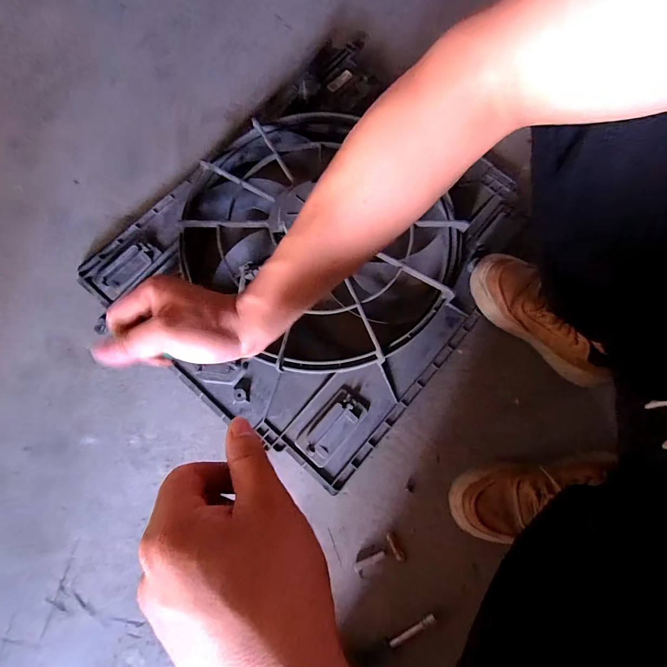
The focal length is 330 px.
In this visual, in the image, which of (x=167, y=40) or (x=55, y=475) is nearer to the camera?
(x=55, y=475)

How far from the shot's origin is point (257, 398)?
1.784 ft

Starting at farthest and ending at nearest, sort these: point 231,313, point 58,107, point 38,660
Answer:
point 58,107
point 38,660
point 231,313

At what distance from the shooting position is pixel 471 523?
49.9 cm

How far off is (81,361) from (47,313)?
0.375 ft

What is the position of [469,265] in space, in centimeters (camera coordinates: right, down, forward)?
(24.1, -12.1, 58.9)

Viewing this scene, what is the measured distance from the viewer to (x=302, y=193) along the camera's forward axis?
53.7 centimetres

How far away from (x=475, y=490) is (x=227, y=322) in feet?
1.444

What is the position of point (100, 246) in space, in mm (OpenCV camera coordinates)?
(-433, -162, 617)

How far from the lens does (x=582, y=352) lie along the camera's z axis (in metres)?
0.488

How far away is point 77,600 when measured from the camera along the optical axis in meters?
0.505

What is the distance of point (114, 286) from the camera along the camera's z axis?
1.867 ft

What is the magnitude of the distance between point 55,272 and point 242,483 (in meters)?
0.652

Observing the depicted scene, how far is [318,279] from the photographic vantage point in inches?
10.74

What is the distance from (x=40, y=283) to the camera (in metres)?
0.601

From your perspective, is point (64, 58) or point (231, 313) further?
point (64, 58)

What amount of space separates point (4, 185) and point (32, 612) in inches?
29.08

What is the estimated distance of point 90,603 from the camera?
506mm

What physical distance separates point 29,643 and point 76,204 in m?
0.720

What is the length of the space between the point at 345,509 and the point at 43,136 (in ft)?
2.974

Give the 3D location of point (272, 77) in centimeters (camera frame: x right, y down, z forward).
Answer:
(-13.3, -55.6, 72.0)

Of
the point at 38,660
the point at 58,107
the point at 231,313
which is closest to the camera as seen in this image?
the point at 231,313

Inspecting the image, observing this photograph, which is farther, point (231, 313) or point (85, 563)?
point (85, 563)
